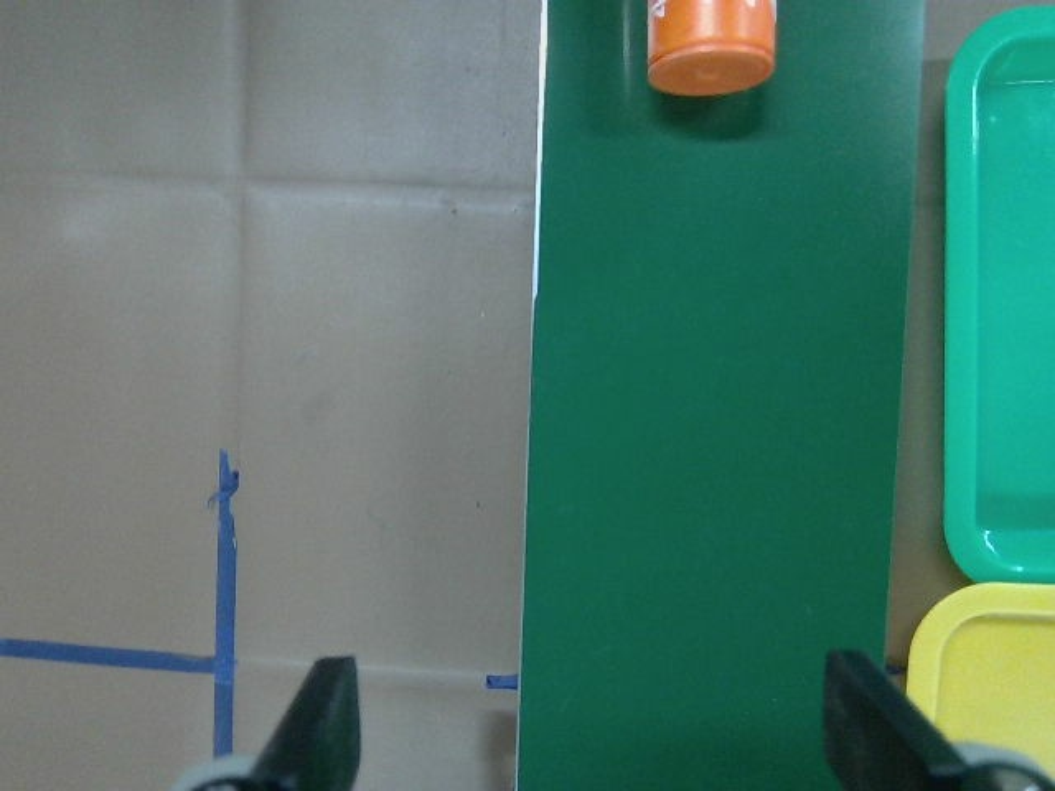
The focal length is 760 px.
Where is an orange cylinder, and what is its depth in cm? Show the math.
Pixel: (712, 48)
Edges: (648, 47), (775, 47)
Size in the image = 775 - 648 = 127 px
Physical size ~ 4.5 cm
Depth = focal length * physical size / size in the image = 760 * 4.5 / 127 = 26.9 cm
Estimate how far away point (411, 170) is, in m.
0.378
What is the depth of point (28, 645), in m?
0.404
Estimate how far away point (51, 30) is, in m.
0.384
